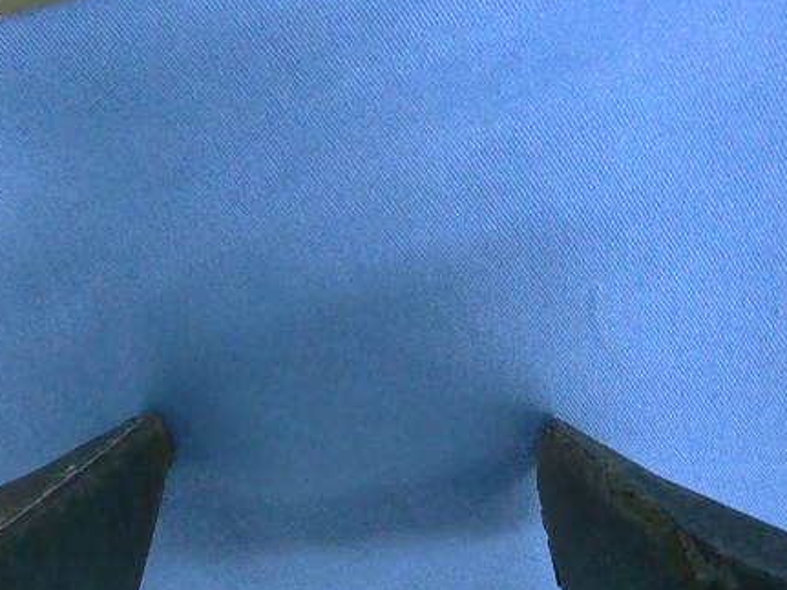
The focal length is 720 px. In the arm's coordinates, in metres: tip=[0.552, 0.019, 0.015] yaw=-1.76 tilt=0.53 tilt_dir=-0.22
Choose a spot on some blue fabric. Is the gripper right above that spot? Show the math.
Blue fabric: pixel (369, 200)
Where the gripper would land: (345, 428)
Gap right in the image: about 0.005 m
Gap up in the image: about 0.047 m
Image right, in the arm's axes = (cos(yaw), sin(yaw)) = (cos(-1.76), sin(-1.76)) = (-0.188, -0.982)
Image up, in the arm's axes = (-sin(yaw), cos(yaw)) = (0.982, -0.188)
Move = gap right * image right + gap up * image up = 0.005 * (-0.188, -0.982) + 0.047 * (0.982, -0.188) = (0.045, -0.014) m
Goal = tip + move = (0.552, 0.019) + (0.045, -0.014) = (0.597, 0.005) m
Length of the move = sqrt(0.045^2 + (-0.014)^2) = 0.047 m
Lined up (within 0.02 m)? 0.047 >= 0.02, so no
